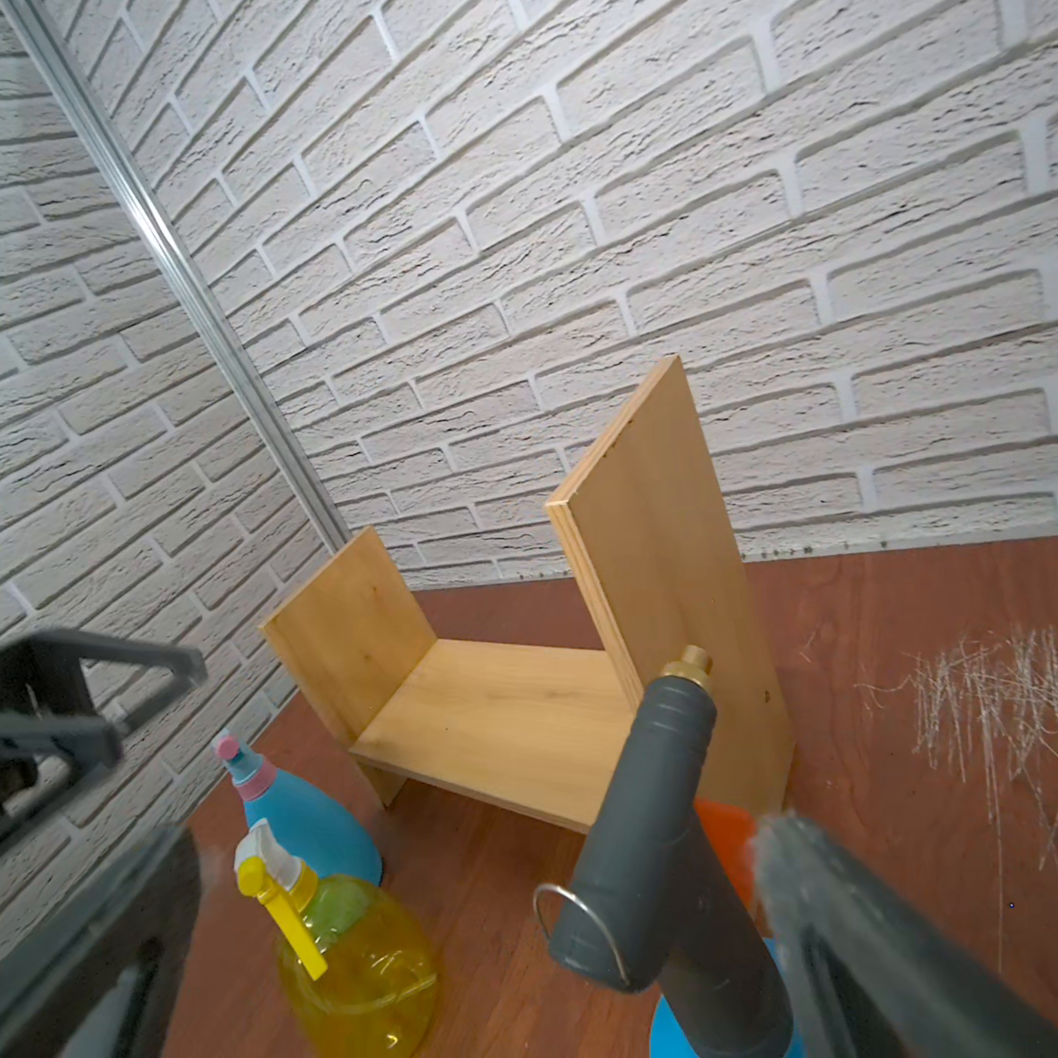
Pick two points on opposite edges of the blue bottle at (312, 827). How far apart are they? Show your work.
Real size ≈ 16.5 cm
Edge pixels: (226, 768), (381, 875)
Apparent size = √((381 − 226)² + (875 − 768)²) = 188 px
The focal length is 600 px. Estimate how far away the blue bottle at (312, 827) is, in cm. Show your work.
Distance from the camera = focal length × real size / apparent size = 600 × 16.5 / 188 = 52.7 cm
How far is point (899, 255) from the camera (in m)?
0.50
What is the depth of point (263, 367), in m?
0.96
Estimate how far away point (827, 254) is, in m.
0.52
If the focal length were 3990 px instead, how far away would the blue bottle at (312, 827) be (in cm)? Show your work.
Distance from the camera = focal length × real size / apparent size = 3990 × 16.5 / 188 = 350.2 cm
